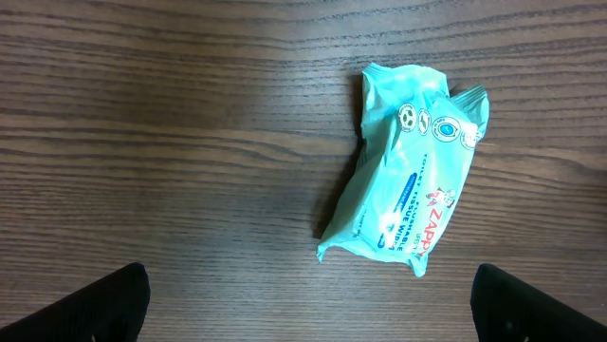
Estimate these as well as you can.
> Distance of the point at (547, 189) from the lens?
21.7 centimetres
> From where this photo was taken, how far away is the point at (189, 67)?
17.1 centimetres
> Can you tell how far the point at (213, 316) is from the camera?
22.3 centimetres
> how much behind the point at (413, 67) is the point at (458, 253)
6.2 centimetres
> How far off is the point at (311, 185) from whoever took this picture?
19.9 centimetres
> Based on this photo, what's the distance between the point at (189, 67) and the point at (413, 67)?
12.3 centimetres
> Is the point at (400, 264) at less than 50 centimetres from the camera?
Yes
